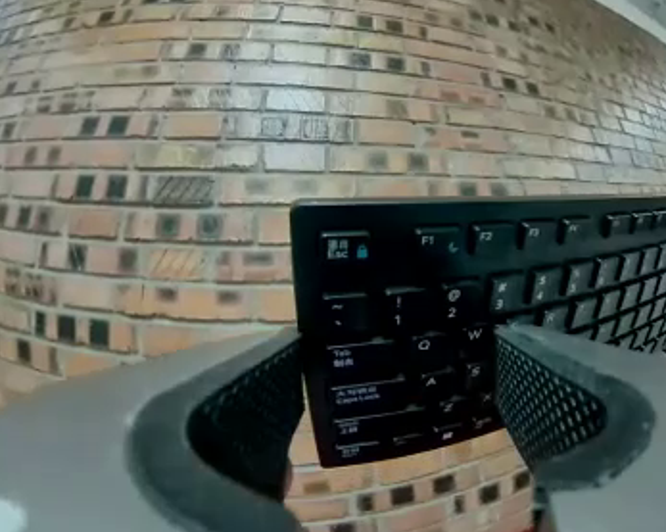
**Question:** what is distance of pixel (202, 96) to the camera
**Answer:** 48.6 cm.

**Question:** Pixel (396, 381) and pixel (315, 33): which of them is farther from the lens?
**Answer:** Pixel (315, 33).

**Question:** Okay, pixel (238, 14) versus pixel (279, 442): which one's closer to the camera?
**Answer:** Pixel (279, 442).

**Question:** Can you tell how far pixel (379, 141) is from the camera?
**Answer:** 50.1 cm.

